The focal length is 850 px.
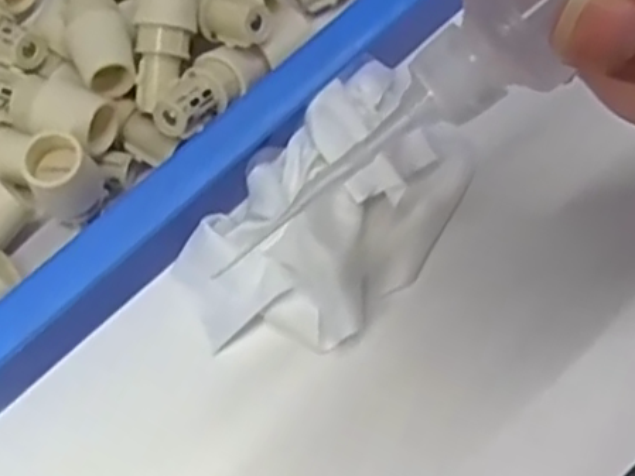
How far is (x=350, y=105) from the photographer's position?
304mm

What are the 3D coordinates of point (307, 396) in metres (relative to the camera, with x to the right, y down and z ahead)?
(-0.004, 0.057, 0.306)

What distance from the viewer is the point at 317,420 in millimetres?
305

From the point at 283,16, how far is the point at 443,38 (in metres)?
0.150

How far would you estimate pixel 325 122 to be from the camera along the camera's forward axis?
304mm

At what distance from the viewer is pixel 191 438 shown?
29.9 cm

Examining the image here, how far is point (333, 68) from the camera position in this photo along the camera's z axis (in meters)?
0.303

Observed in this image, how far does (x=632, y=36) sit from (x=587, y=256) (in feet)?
0.538

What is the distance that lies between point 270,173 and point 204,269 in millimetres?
43

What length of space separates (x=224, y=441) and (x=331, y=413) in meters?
0.040

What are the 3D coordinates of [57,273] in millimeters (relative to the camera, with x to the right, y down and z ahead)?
(-91, 12, 295)

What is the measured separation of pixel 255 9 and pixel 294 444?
157mm

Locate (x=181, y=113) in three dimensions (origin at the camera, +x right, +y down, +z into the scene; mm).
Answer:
(-47, -43, 294)

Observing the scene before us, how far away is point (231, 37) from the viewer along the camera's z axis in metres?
0.312

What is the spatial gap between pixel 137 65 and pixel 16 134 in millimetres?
51

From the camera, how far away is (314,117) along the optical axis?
1.002 ft

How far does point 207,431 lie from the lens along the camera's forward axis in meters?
0.300

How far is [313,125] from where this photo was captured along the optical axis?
12.05 inches
